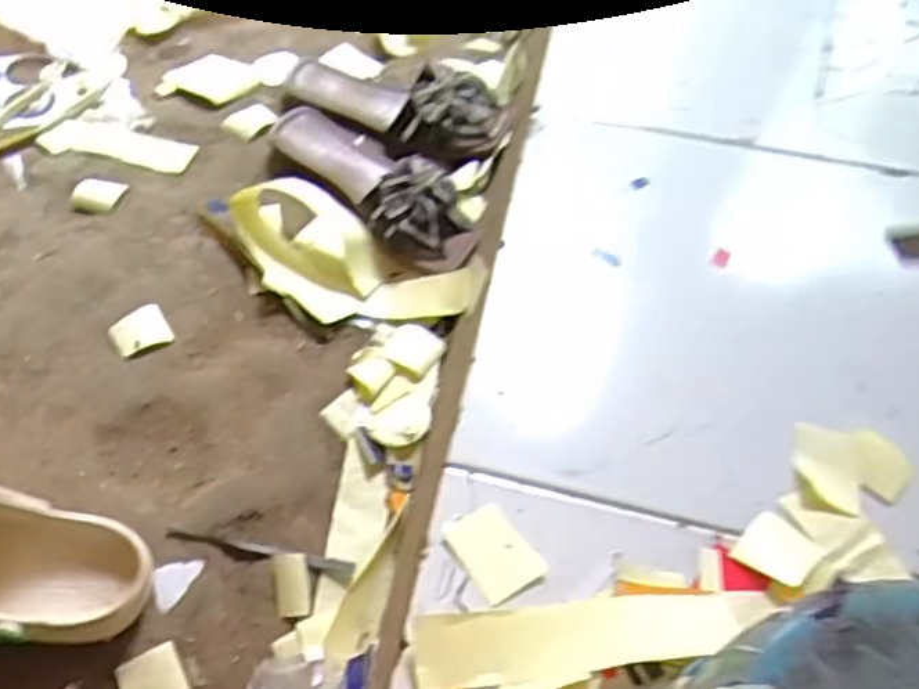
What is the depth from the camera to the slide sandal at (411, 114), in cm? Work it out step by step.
Opposite edges: (289, 72), (506, 129)
Physical size across the view ≈ 23.8 cm
Size in pixels = √((506 − 289)² + (129 − 72)²) = 224 px
Focal length ≈ 860 px
Distance from the camera = focal length × physical size / size in pixels = 860 × 23.8 / 224 = 91.4 cm
